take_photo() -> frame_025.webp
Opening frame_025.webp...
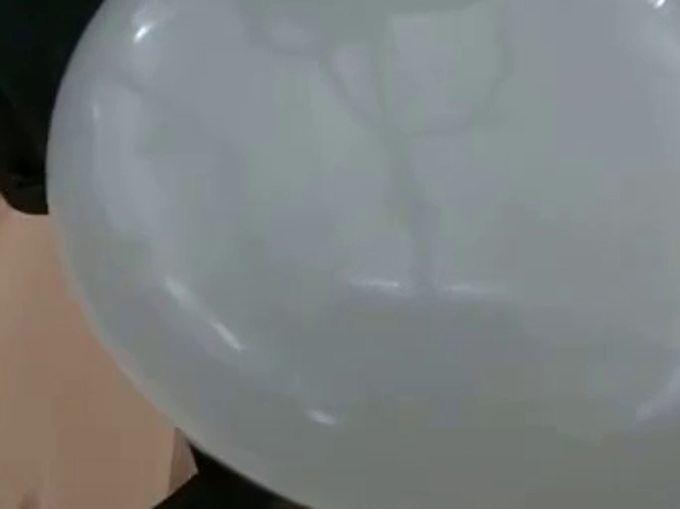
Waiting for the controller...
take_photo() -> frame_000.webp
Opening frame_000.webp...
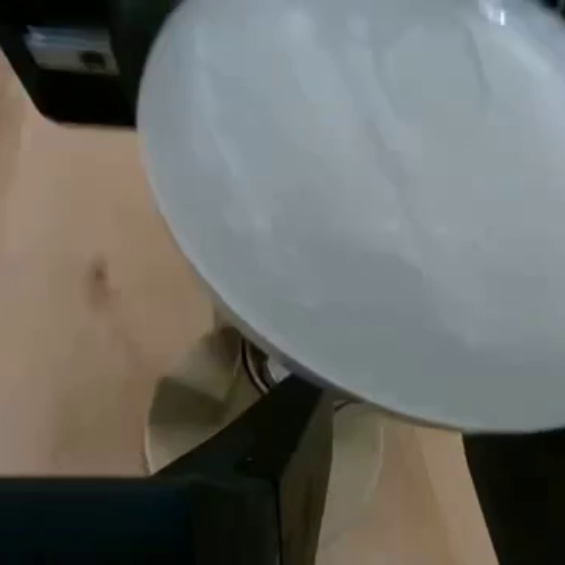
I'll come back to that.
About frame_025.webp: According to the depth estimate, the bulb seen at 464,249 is 63 millimeters from the camera.
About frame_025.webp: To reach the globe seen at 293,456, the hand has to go left.
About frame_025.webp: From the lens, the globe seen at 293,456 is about 62 millimeters away.
